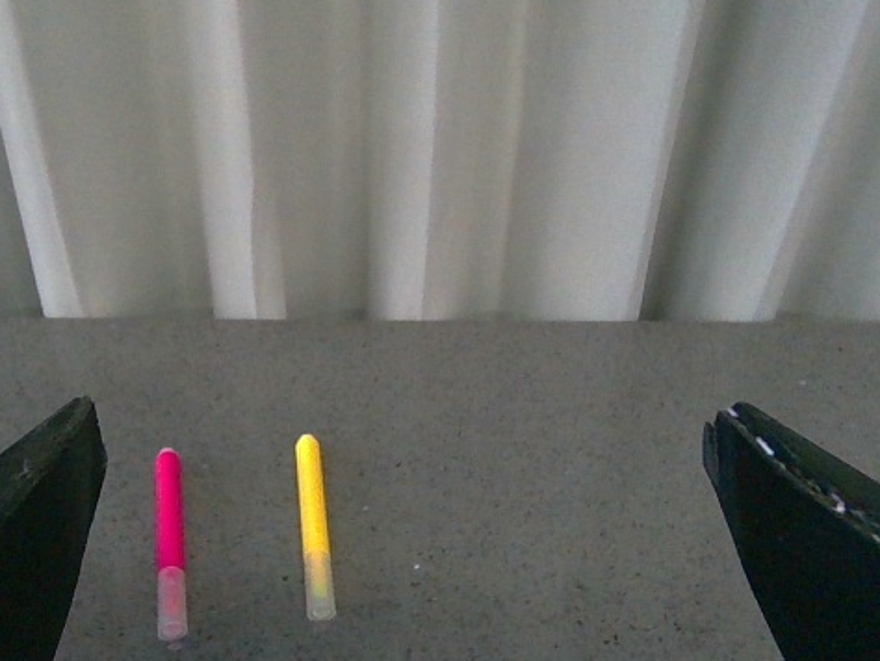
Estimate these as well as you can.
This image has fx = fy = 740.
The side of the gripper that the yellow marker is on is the left.
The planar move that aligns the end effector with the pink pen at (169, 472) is 11.5cm left and 29.1cm down.
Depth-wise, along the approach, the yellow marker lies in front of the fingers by 23.2cm.
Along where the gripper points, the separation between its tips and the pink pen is 26.8cm.
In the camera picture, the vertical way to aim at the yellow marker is down.
